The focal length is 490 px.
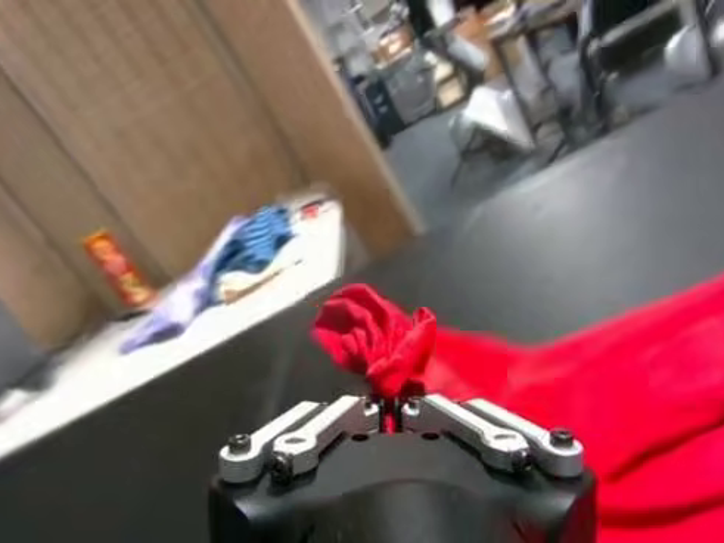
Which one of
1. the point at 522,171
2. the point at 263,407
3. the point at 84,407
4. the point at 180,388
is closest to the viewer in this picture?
the point at 263,407

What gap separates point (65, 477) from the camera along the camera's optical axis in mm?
569

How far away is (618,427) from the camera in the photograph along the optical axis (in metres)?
0.242

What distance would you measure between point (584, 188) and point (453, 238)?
5.67 inches

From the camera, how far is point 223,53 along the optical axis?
4.086ft

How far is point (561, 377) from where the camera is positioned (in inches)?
11.44

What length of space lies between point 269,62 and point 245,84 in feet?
0.746

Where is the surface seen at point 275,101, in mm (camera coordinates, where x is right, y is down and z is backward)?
(-217, -424, -1210)

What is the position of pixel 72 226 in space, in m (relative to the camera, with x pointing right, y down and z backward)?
(-0.849, -0.132, -1.422)

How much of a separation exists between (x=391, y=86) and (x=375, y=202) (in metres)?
5.393

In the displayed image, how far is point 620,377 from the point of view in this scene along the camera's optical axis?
26.7 centimetres

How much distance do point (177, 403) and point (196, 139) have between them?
93.2 cm

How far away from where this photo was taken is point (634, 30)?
3.337 metres

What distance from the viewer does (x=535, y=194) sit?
0.530 meters

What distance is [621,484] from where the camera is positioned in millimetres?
219

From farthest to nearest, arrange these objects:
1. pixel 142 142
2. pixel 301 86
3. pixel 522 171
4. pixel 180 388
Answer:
pixel 522 171 > pixel 142 142 > pixel 301 86 > pixel 180 388

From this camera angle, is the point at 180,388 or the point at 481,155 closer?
the point at 180,388

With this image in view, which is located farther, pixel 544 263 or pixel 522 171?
pixel 522 171

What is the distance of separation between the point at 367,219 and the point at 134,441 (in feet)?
2.422

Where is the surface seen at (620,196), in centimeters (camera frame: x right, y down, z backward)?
(23.3, -6.7, -43.2)

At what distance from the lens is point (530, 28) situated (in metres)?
2.080

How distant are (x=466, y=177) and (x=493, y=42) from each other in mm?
883

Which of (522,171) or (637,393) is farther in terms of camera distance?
(522,171)
